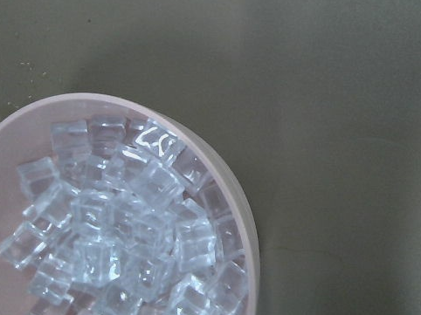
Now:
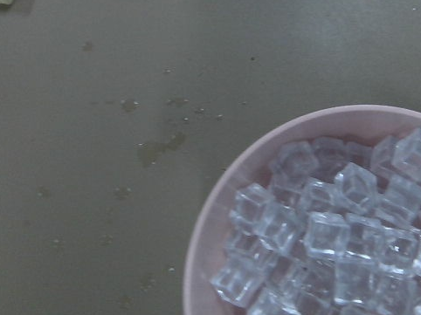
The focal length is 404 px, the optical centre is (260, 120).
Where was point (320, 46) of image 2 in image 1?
[152, 7]
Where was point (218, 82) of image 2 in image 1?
[60, 46]
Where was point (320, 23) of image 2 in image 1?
out of view
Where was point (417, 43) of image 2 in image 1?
[248, 1]
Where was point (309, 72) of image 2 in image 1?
[140, 36]
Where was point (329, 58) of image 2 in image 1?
[160, 20]
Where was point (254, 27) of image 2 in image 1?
out of view
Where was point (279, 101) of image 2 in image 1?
[112, 67]
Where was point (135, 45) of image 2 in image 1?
out of view
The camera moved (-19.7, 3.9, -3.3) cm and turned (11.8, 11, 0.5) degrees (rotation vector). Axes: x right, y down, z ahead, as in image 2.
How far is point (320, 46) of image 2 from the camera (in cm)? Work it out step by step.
In image 1: (152, 7)
Lens distortion: small
With the camera's turn undone = (152, 7) rotated by (-11.8, -11, -0.5) degrees = (68, 90)
Parallax in x = 68 - 320 = -252 px
Pixels from centre = 68 - 260 = -192 px
Depth = (focal length * move right - pixels from centre * move ahead) / parallax = (404 * (-19.7) - (-192) * (-3.3)) / (-252) = (-7958.8 - 633.6) / (-252) = -8592.4 / (-252) = 34.1 cm
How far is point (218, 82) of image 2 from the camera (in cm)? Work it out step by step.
In image 1: (60, 46)
Lens distortion: small
With the camera's turn undone = (60, 46) rotated by (-11.8, -11, -0.5) degrees = (-44, 129)
Parallax in x = -44 - 218 = -262 px
Pixels from centre = -44 - 260 = -304 px
Depth = (focal length * move right - pixels from centre * move ahead) / parallax = (404 * (-19.7) - (-304) * (-3.3)) / (-262) = (-7958.8 - 1003.2) / (-262) = -8962 / (-262) = 34.2 cm
